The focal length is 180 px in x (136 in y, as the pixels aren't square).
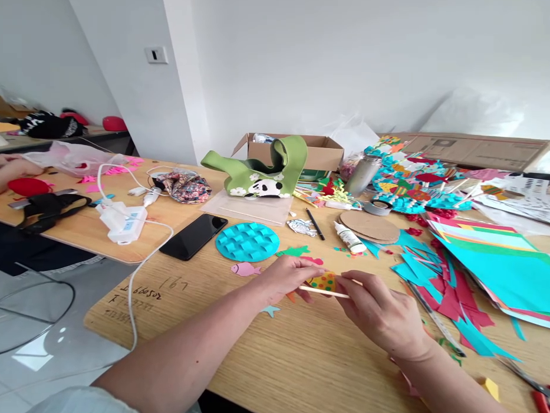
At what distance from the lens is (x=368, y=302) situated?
0.225 m

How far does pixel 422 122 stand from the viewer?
965mm

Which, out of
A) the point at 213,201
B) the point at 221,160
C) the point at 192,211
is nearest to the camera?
the point at 221,160

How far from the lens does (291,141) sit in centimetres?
41.5

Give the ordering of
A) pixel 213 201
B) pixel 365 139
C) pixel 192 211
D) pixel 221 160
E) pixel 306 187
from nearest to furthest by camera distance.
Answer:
1. pixel 221 160
2. pixel 192 211
3. pixel 213 201
4. pixel 306 187
5. pixel 365 139

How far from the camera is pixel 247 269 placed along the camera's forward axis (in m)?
0.358

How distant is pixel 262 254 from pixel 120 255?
0.989 feet

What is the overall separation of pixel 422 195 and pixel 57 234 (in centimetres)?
95.9

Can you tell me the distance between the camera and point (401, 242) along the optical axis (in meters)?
0.489

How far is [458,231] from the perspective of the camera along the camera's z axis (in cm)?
55.1

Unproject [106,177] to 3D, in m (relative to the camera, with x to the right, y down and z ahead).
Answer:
(-0.683, -0.155, 0.666)

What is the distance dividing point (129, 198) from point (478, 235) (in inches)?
39.01

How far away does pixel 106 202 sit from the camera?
36.6 centimetres

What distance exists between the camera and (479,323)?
0.338 metres

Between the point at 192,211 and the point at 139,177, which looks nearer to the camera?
the point at 192,211

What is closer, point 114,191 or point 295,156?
point 295,156

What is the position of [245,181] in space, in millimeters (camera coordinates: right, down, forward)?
(-86, -92, 504)

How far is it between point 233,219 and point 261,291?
28.6 cm

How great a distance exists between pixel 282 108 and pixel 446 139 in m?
0.922

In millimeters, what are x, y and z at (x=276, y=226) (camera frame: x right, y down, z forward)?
(-2, 69, 488)

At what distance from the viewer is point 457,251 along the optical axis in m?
0.464

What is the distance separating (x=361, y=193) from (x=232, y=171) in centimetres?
48.2

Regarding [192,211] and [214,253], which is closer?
[214,253]
